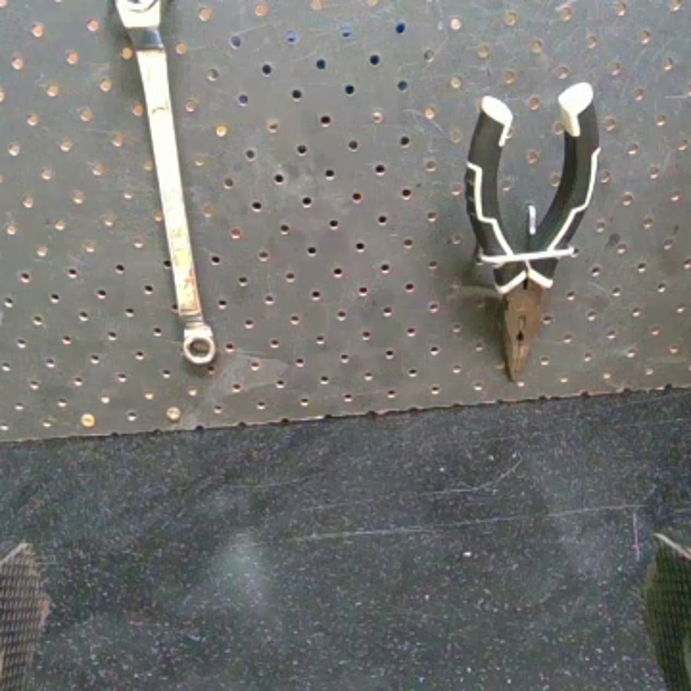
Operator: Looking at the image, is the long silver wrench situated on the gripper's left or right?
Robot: Left
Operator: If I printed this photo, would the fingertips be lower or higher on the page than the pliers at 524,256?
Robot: Lower
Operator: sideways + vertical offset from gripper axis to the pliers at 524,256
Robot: Right: 8.1 centimeters / down: 2.1 centimeters
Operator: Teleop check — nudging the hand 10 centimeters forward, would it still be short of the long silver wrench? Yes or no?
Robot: Yes
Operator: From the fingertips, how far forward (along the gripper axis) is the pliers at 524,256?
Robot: 22.4 centimeters
